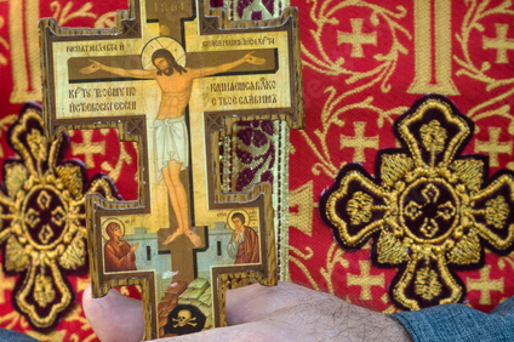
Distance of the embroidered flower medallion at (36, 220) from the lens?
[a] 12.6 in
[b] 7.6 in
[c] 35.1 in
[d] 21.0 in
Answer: d
